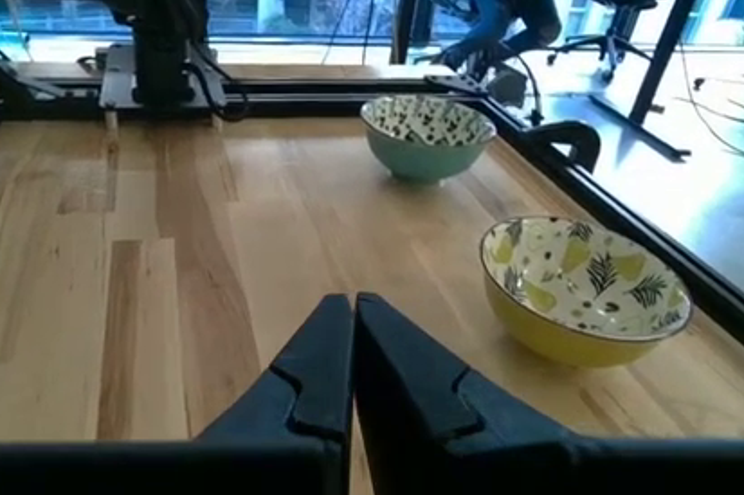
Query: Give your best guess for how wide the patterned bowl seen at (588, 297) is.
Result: Probably around 11.7 cm.
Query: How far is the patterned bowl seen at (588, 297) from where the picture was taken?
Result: Around 39.0 cm.
